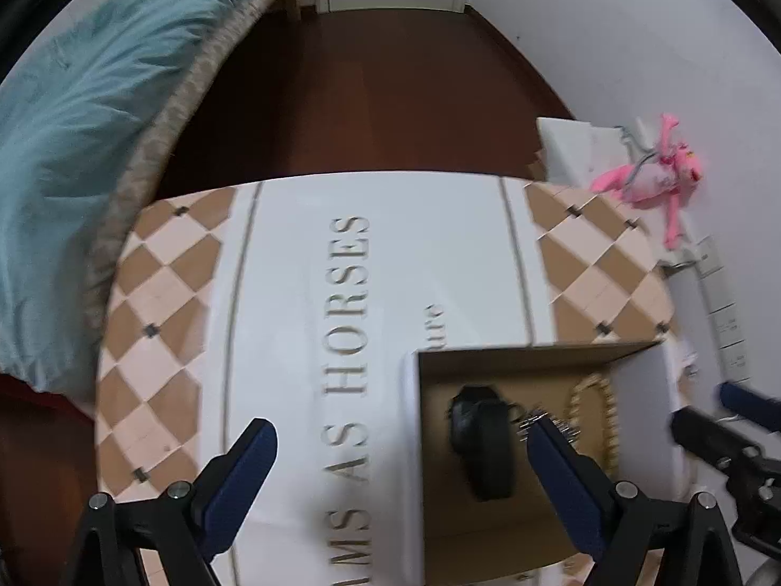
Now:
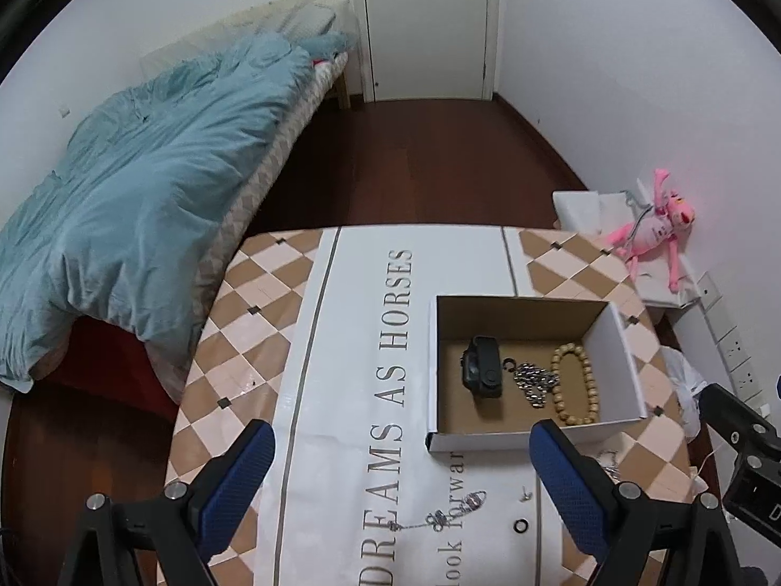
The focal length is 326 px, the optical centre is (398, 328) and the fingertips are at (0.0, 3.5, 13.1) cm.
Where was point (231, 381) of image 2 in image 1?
[142, 443]
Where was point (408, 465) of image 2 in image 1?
[380, 557]
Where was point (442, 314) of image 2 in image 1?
[425, 367]
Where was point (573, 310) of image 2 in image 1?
[609, 350]
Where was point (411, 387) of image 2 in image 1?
[378, 454]
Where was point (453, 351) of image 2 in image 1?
[435, 395]
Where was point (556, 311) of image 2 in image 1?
[586, 351]
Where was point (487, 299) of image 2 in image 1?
[494, 351]
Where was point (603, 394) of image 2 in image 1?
[628, 448]
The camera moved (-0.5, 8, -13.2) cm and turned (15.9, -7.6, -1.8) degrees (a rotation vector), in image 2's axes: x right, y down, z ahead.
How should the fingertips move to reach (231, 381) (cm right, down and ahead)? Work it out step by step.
In image 1: (142, 443)
Lens distortion: too large to triangulate
Estimated depth ≈ 31.3 cm
Right of the camera ≈ -17.9 cm
Down from the camera ≈ 5.6 cm
From the fingertips = (right, down, depth) - fingertips = (-17.9, 5.6, 31.3) - (0.0, 3.5, 13.1) = (-17.9, 2.1, 18.2) cm
Is that point where the fingertips would close? no
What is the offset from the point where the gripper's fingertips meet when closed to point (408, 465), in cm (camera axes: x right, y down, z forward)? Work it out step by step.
In image 1: (380, 557)
Lens distortion: too large to triangulate
Estimated depth ≈ 26.5 cm
Right of the camera ≈ 0.8 cm
Down from the camera ≈ 11.8 cm
From the fingertips = (right, down, depth) - fingertips = (0.8, 11.8, 26.5) - (0.0, 3.5, 13.1) = (0.8, 8.3, 13.4) cm
Is that point where the fingertips would close? no
